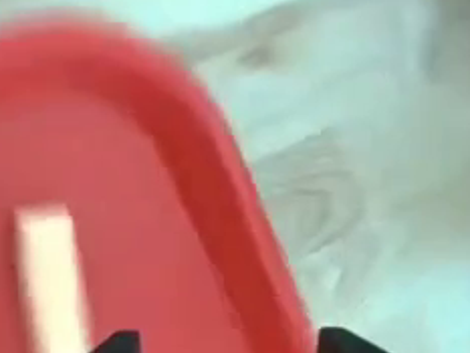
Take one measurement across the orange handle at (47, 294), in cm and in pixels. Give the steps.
Actual size ≈ 2.2 cm
Endpoints: (23, 299), (82, 289)
Size in pixels = sqrt((82 - 23)^2 + (299 - 289)^2) = 60 px
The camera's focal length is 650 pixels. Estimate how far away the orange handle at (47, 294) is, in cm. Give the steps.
Distance from the camera = focal length * actual size / size in pixels = 650 * 2.2 / 60 = 23.8 cm
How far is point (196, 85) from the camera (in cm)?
26.4
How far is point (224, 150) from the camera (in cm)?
25.7
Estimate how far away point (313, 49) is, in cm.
29.1
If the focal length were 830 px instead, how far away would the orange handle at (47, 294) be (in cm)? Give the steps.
Distance from the camera = focal length * actual size / size in pixels = 830 * 2.2 / 60 = 30.4 cm
